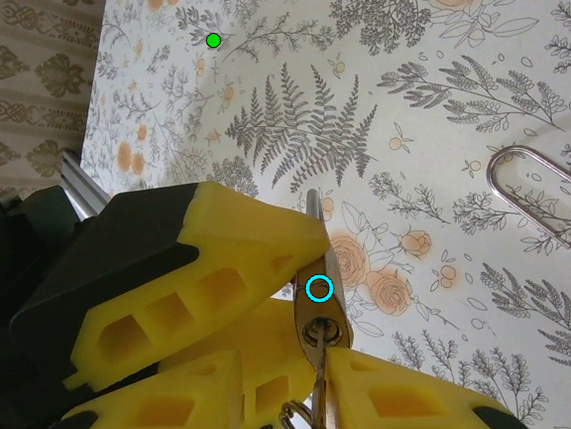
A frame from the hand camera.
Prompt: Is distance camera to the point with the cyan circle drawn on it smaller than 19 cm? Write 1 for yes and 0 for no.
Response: 1

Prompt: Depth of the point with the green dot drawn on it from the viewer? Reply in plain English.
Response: Close to 38.0 cm.

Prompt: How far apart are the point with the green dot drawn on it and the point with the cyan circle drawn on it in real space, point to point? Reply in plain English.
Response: About 35.4 cm apart.

